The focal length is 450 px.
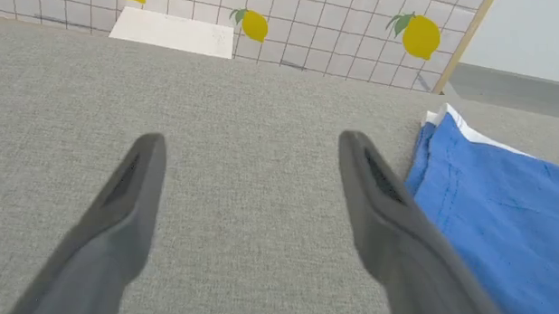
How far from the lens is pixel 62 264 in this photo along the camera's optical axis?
0.234 ft

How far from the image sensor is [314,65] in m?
0.908

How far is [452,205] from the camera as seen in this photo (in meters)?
0.257

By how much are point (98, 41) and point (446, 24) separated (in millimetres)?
721

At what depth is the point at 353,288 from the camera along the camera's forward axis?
0.222 metres

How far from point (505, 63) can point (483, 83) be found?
0.228ft

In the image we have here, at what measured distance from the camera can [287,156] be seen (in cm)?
28.2

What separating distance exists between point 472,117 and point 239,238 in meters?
0.260

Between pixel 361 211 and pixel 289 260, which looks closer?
pixel 361 211

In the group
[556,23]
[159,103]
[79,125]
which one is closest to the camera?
[79,125]

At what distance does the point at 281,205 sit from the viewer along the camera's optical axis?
0.249 metres

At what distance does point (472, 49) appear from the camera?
1111 millimetres

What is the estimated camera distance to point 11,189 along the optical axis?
0.213m

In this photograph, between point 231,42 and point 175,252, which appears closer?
point 175,252

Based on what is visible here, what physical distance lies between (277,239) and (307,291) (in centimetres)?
3.0

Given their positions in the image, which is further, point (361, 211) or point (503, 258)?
point (503, 258)

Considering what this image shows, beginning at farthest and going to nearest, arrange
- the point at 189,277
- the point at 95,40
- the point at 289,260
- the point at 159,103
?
the point at 95,40, the point at 159,103, the point at 289,260, the point at 189,277

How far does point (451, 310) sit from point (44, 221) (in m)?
0.195

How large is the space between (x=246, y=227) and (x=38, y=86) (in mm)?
172

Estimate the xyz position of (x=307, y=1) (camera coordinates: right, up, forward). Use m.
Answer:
(0.052, 0.295, 0.816)

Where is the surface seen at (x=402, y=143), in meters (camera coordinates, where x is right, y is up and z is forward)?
(0.087, 0.011, 0.325)

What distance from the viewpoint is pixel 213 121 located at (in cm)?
29.0

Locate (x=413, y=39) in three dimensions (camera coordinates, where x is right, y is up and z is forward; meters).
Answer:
(0.266, 0.236, 0.886)
